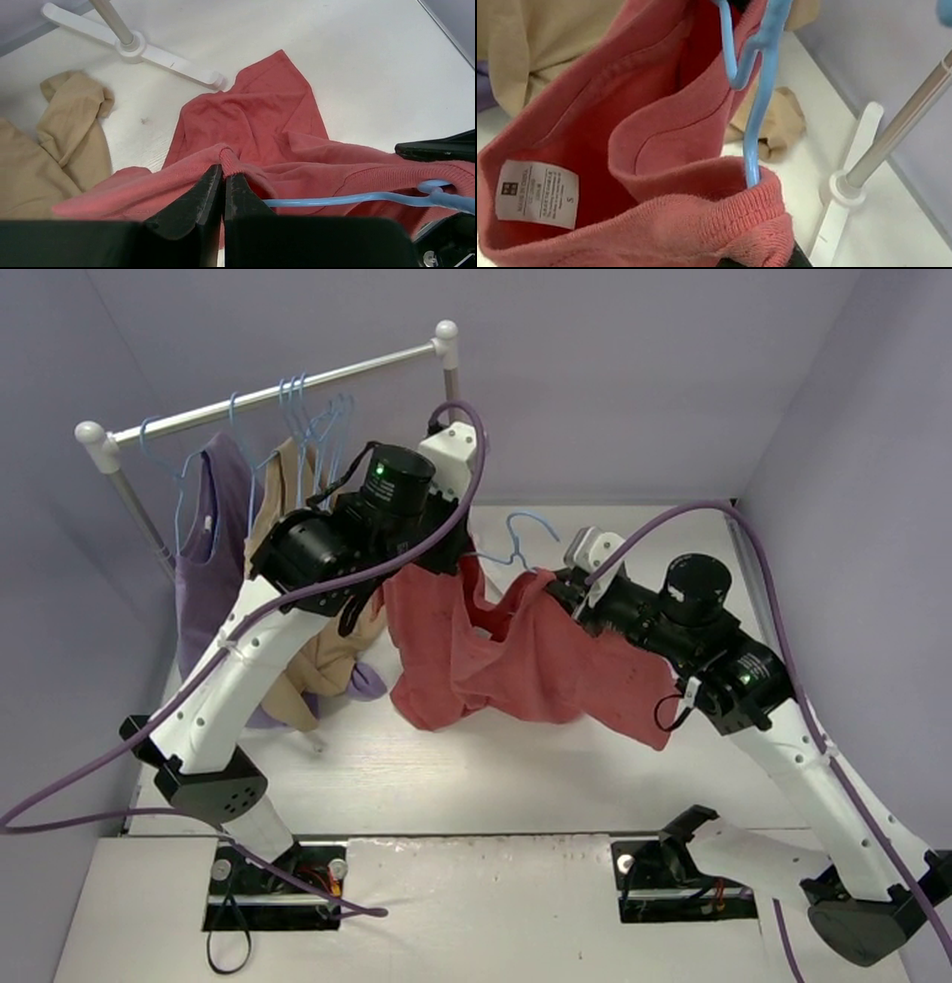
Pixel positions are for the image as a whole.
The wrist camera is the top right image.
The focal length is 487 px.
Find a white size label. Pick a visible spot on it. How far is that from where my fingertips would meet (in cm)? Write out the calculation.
Where the fingertips would meet: pixel (764, 240), depth ≈ 14.9 cm
White size label: pixel (537, 191), depth ≈ 19.2 cm
Forward = object depth - fingertip depth = 19.2 - 14.9 = 4.3 cm
Right of the fingertips ≈ -9.0 cm
Down from the fingertips ≈ -1.3 cm
Distance = √(forward² + right² + down²) = √(4.3² + (-9.0)² + (-1.3)²) = 10.1 cm
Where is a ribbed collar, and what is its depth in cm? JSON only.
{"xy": [775, 230], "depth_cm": 10.9}
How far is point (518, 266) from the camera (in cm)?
16.6
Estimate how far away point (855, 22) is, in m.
0.76
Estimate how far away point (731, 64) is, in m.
0.16
